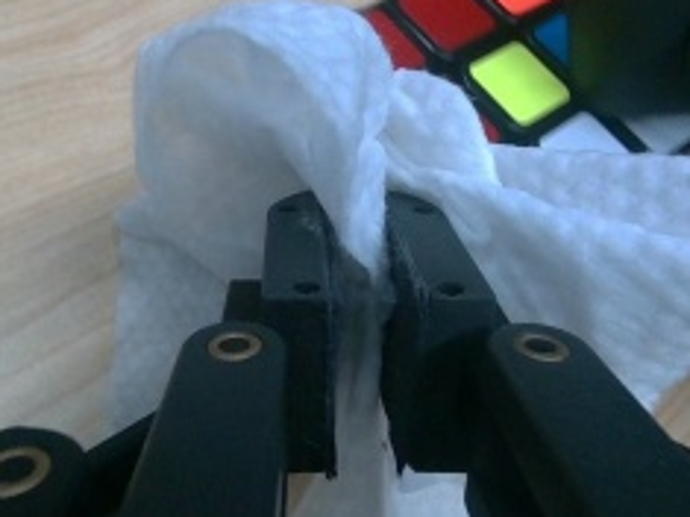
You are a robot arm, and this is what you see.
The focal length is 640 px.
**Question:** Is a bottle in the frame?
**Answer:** no

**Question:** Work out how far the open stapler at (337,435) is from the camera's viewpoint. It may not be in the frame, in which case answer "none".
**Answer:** none

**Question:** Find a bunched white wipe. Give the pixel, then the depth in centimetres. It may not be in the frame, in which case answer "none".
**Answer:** (606,251), 8.4 cm

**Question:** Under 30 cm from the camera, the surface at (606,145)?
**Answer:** yes

